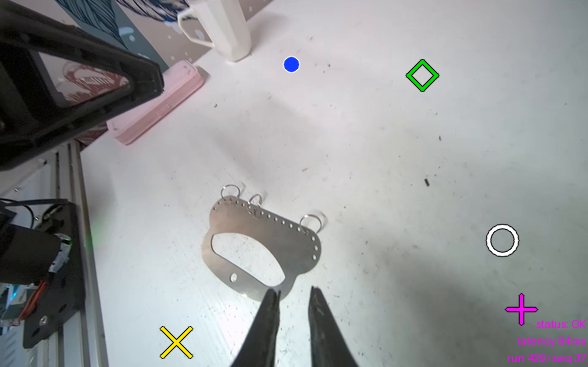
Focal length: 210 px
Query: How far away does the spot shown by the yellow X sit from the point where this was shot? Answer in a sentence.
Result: The spot shown by the yellow X sits 204 mm from the camera.
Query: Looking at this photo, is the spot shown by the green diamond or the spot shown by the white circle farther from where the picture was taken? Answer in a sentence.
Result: Of the spot shown by the green diamond and the spot shown by the white circle, the one with the larger depth is the spot shown by the green diamond.
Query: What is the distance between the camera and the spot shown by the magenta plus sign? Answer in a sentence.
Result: The spot shown by the magenta plus sign has a depth from the camera of 148 mm.
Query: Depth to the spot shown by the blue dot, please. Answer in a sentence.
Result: The picture puts the spot shown by the blue dot at a depth of 377 mm.
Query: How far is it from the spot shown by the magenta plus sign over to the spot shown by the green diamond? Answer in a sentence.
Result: The vector from the spot shown by the magenta plus sign to the spot shown by the green diamond has a length of 254 mm.
